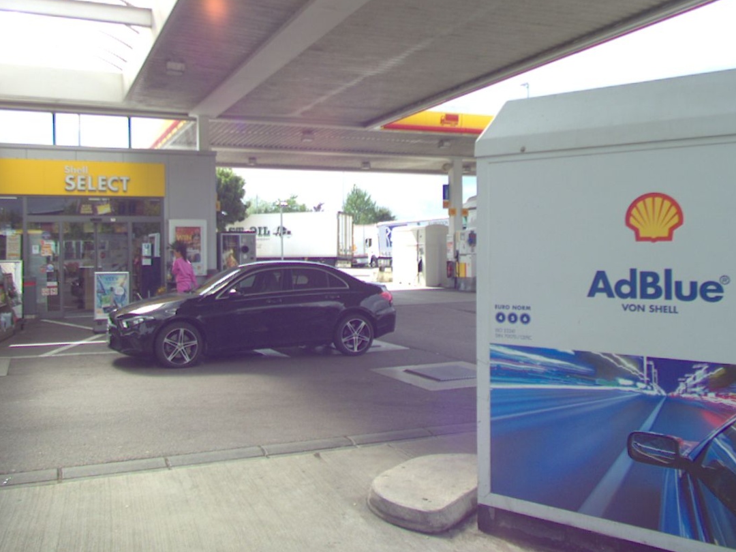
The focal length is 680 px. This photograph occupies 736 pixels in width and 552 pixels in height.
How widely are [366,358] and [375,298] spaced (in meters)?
0.93

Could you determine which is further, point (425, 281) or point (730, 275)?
point (425, 281)

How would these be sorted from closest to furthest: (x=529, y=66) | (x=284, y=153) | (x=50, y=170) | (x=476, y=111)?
1. (x=529, y=66)
2. (x=50, y=170)
3. (x=476, y=111)
4. (x=284, y=153)

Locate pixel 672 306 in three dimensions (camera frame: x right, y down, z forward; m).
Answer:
(1.39, 0.13, 3.28)

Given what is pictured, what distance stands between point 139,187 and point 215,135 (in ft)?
14.9

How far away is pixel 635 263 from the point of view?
3.36 meters

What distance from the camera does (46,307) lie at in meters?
15.6

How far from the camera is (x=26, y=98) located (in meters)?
14.4

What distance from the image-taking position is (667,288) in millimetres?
3274

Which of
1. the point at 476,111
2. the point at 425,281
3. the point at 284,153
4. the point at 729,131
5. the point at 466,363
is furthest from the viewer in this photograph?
the point at 425,281

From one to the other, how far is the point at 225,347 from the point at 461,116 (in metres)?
13.3

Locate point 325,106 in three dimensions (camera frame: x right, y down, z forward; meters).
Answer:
(-1.06, -4.07, 16.63)

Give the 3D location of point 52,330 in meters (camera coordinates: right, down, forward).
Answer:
(-6.51, 1.11, 13.54)

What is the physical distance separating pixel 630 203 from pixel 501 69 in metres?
0.96

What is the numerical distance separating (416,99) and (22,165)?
9339 mm

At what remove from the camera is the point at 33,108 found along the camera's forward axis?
50.5 ft

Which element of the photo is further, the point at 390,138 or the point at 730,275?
the point at 390,138

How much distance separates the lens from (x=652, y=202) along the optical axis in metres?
3.43

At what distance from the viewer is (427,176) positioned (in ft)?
104

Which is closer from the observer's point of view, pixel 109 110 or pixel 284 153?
pixel 109 110

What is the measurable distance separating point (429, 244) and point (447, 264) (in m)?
1.12

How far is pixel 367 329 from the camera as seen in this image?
10.7 meters

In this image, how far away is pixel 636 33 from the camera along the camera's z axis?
3.25 metres
